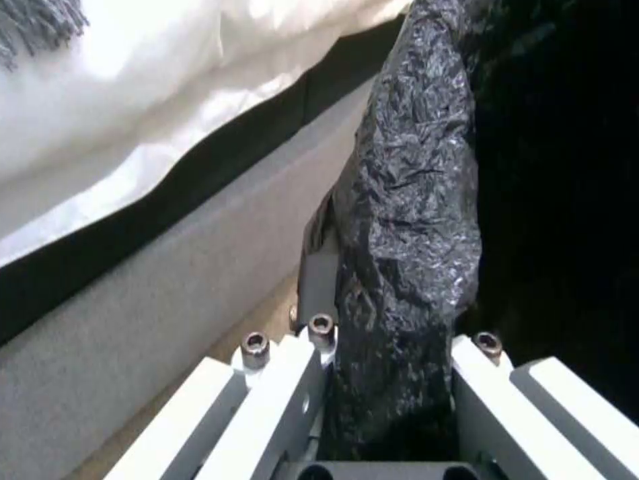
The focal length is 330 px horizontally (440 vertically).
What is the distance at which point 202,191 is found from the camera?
0.341m

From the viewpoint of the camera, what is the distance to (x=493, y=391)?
77 mm

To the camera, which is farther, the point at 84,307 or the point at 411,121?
the point at 84,307

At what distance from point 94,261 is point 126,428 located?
0.192 m

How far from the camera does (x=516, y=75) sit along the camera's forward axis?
0.522 feet

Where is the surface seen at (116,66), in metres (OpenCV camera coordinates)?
(-0.093, -0.059, 0.150)

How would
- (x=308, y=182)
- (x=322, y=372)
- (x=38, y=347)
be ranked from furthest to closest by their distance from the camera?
(x=308, y=182) → (x=38, y=347) → (x=322, y=372)

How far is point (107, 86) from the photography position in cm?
15.1

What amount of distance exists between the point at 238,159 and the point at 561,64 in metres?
0.308

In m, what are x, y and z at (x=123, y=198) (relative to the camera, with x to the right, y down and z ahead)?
(-0.116, -0.019, 0.195)

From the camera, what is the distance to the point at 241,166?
391 millimetres

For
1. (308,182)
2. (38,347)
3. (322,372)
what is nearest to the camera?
(322,372)

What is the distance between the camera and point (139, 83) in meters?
0.168

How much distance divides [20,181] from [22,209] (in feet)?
0.045

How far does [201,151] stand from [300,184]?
20.6 cm

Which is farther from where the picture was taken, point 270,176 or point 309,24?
point 270,176

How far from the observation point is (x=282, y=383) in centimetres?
8.4

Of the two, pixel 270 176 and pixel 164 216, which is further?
pixel 270 176

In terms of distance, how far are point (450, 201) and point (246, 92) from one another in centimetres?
22.8

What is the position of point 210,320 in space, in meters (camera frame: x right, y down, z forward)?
(-0.142, 0.079, 0.430)

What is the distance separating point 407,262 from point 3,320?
263 millimetres

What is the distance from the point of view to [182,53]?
18.7 centimetres

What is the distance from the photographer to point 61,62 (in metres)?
0.128
